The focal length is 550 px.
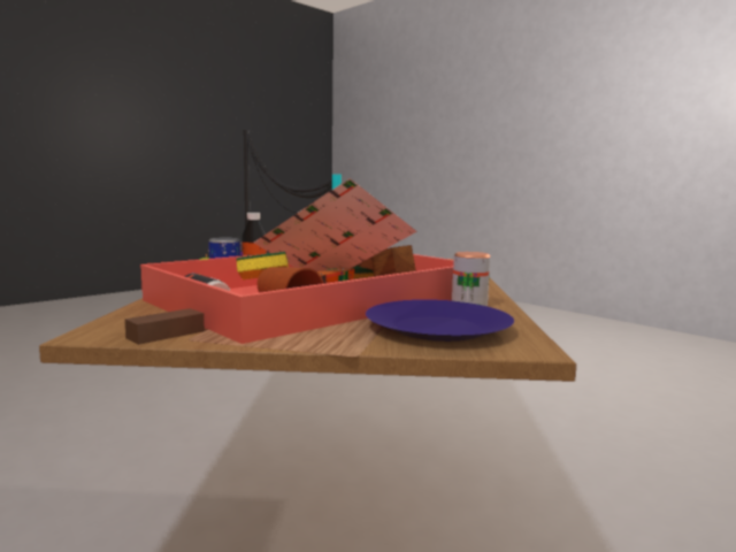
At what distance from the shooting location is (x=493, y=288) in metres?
1.362

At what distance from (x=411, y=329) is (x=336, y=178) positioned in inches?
32.31

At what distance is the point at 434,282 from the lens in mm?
1148

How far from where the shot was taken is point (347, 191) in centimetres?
109.6

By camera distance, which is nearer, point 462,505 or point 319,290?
point 319,290

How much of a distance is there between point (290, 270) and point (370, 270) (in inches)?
14.73

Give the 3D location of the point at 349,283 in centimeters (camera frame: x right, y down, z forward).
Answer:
(-3.4, 1.3, 98.8)

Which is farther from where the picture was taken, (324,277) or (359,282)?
(324,277)

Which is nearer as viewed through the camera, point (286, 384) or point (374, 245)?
point (374, 245)

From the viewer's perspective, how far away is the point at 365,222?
1.170 m

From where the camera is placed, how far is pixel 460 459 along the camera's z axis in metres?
1.800

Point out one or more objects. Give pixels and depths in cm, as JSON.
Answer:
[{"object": "plate", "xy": [439, 319], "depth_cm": 102.1}, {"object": "block", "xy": [163, 326], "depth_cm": 86.8}, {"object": "sponge", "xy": [260, 263], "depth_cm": 110.0}]

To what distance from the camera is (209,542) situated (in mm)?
1365

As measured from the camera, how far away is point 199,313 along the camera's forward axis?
0.913 metres

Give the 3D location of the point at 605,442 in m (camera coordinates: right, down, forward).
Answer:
(0.834, 0.584, 1.942)

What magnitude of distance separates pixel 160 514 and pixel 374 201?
103.1 centimetres

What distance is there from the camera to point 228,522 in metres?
1.444

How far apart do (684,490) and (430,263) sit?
1076 millimetres
